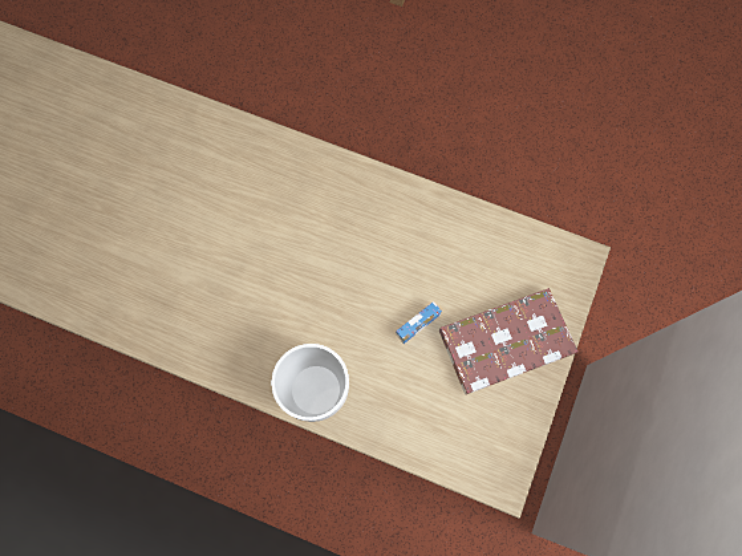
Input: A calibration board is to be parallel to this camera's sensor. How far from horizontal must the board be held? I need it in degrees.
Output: 18
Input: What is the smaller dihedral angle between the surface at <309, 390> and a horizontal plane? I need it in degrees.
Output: 0
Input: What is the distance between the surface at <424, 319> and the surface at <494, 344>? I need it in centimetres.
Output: 12.6
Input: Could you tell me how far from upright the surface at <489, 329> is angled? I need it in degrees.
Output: 90
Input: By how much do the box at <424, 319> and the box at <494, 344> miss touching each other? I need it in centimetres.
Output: 2.0
